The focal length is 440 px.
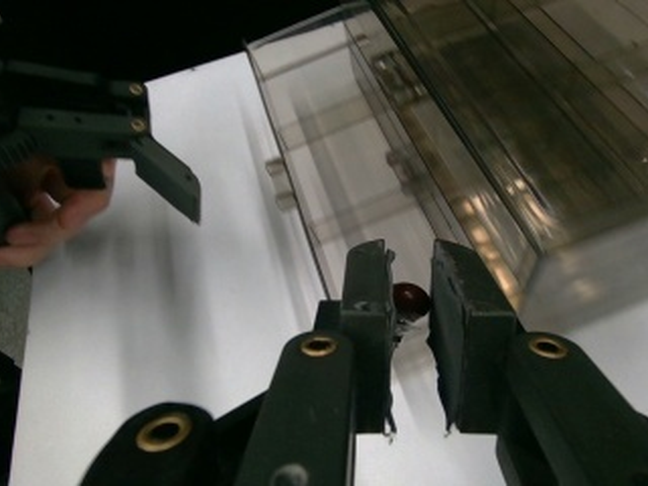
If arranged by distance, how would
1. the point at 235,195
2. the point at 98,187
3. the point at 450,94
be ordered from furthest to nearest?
the point at 235,195 → the point at 98,187 → the point at 450,94

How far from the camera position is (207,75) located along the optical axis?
1.243 ft

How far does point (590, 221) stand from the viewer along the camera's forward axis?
130 millimetres

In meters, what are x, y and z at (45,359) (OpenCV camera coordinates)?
(-0.163, 0.069, 0.274)

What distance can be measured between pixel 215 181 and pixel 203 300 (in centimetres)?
9.1

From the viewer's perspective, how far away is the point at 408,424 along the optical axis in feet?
0.68

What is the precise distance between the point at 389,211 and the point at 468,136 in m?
0.12

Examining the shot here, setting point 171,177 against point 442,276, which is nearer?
point 442,276

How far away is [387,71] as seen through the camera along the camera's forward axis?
0.679ft

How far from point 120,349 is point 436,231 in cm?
19.5

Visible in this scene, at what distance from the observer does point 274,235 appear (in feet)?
0.93

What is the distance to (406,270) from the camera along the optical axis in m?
0.25

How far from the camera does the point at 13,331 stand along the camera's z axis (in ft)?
3.76

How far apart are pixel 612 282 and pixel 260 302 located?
18.1 cm

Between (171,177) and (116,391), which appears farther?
(116,391)

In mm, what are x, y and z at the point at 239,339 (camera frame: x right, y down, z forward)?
(-46, 54, 252)

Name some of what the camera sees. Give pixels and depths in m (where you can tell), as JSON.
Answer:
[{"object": "small dark-red round bead", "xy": [412, 298], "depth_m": 0.095}, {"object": "smoky clear-plastic drawer box", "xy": [586, 152]}]

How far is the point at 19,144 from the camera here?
0.20 metres
